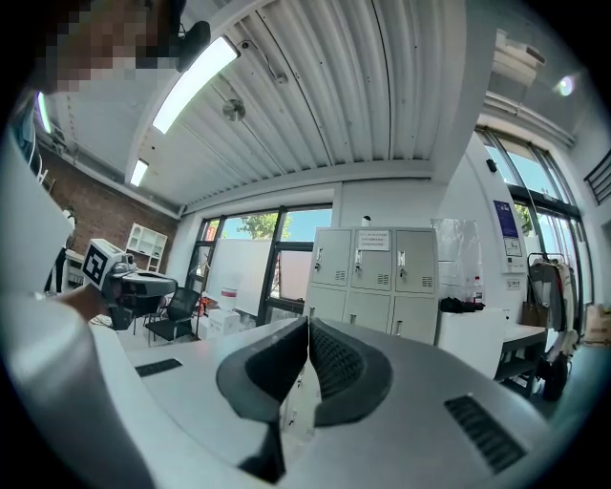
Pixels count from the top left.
how far away is the point at (298,250) from the point at (228,255)
Give it in m.
roughly 1.57 meters
I'd like to know which is nearer the camera: the point at (423,218) or the point at (298,250).
The point at (423,218) is closer to the camera.
Depth of the point at (293,259) from the viewer (m)?
Looks like 2.16 meters.
Is the separation between the point at (228,255) and the camera under 1.1 meters? True or false?
false
How far is the point at (386,150) from me, looking through this camera (m)?
1.42 meters, roughly.
Which is the more distant of the point at (427,172) and the point at (288,154)?
The point at (288,154) is deeper.
